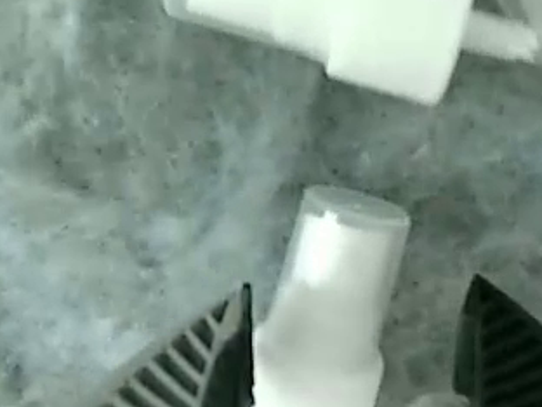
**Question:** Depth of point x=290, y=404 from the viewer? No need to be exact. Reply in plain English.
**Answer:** Seen from the camera, point x=290, y=404 lies at a depth of 121 millimetres.

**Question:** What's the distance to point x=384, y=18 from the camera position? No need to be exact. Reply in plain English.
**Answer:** Point x=384, y=18 has a depth from the camera of 99 millimetres.

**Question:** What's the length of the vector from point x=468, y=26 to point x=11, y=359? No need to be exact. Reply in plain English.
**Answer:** The Euclidean distance from point x=468, y=26 to point x=11, y=359 measures 91 millimetres.

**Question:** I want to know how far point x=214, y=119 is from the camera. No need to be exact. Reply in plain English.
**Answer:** Point x=214, y=119 sits 121 millimetres from the camera.

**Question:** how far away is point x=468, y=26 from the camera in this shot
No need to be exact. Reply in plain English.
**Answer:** The camera sees point x=468, y=26 at a depth of 104 millimetres.

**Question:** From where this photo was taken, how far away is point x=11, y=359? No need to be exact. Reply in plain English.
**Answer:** The distance between the lens and point x=11, y=359 is 135 millimetres.

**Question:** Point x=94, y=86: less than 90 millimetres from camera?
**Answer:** No.

